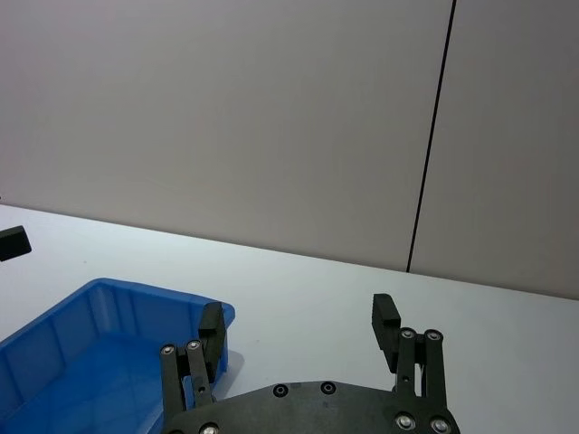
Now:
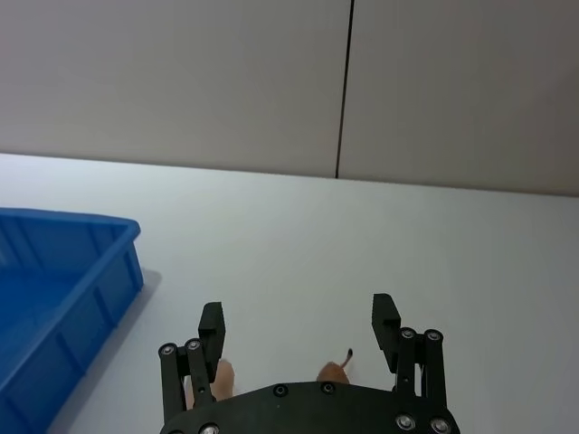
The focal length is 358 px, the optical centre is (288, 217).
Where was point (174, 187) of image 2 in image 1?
[253, 269]
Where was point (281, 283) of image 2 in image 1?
[359, 380]
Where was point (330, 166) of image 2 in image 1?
[401, 262]
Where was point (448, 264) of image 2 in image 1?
[536, 380]
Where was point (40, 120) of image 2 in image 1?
[144, 199]
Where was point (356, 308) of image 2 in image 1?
hidden
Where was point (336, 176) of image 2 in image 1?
[407, 271]
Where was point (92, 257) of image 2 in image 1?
[186, 334]
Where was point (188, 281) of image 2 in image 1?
[269, 367]
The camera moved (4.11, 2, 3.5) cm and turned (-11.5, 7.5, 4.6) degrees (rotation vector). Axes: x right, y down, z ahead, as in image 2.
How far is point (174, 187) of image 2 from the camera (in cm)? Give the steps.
Match in image 1: (253, 269)
Lens distortion: small
With the camera's turn undone = (253, 269) rotated by (11.5, -7.5, -4.6) degrees = (207, 202)
Disparity in x = 207 - 174 = 33 px
Pixels from centre = 207 - 288 = -81 px
Depth = (focal length * move right - pixels from centre * move ahead) / disparity = (358 * 4.11 - (-81) * 3.5) / 33 = (1471.38 - (-283.5)) / 33 = 1754.88 / 33 = 53.2 cm
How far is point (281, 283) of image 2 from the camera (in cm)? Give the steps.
Match in image 1: (359, 380)
Lens distortion: small
With the camera's turn undone = (359, 380) rotated by (11.5, -7.5, -4.6) degrees = (317, 294)
Disparity in x = 317 - 281 = 36 px
Pixels from centre = 317 - 288 = 29 px
Depth = (focal length * move right - pixels from centre * move ahead) / disparity = (358 * 4.11 - 29 * 3.5) / 36 = (1471.38 - 101.5) / 36 = 1369.88 / 36 = 38.1 cm
